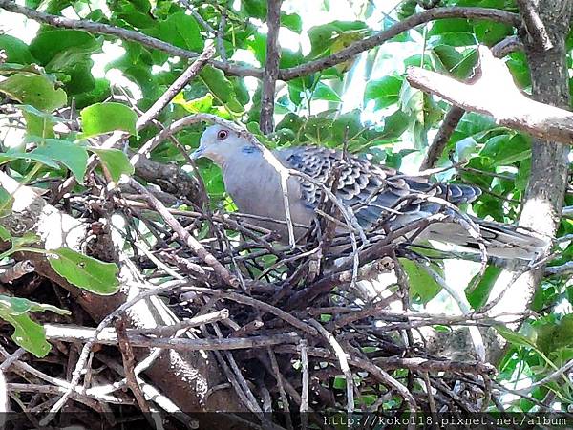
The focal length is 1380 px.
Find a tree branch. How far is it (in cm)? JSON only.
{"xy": [397, 31], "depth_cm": 125.4}
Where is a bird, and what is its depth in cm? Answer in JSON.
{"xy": [351, 192], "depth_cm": 135.4}
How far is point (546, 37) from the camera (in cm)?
122.2
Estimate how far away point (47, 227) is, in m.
0.961
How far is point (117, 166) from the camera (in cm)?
87.4
